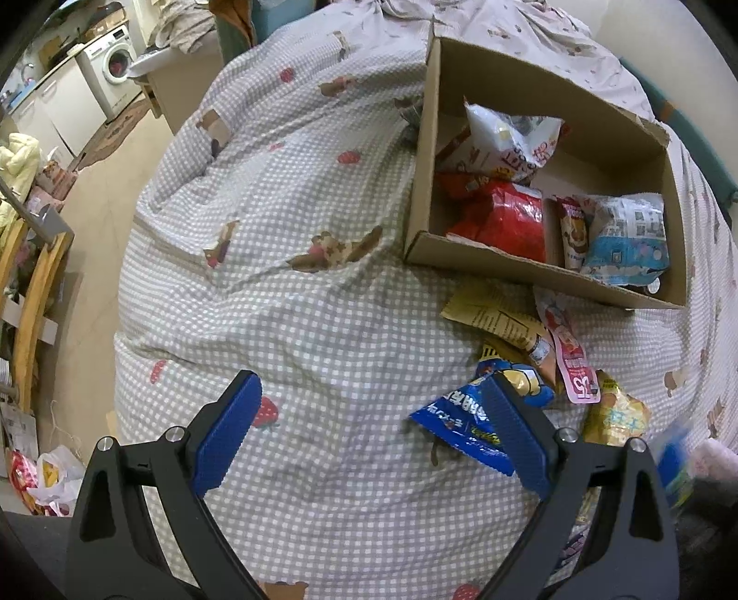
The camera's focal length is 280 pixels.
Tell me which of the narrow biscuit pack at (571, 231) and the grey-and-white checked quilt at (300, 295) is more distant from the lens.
The more distant is the narrow biscuit pack.
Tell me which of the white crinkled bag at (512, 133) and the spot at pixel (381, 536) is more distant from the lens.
The more distant is the white crinkled bag at (512, 133).
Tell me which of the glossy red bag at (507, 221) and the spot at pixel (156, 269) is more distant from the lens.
The more distant is the spot at pixel (156, 269).
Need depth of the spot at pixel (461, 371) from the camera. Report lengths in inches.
The spot at pixel (461, 371) sits about 7.5 inches away.
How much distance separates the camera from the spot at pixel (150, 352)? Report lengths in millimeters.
Roughly 178 millimeters.
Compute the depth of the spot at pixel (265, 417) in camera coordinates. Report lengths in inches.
It's roughly 6.8 inches from the lens.
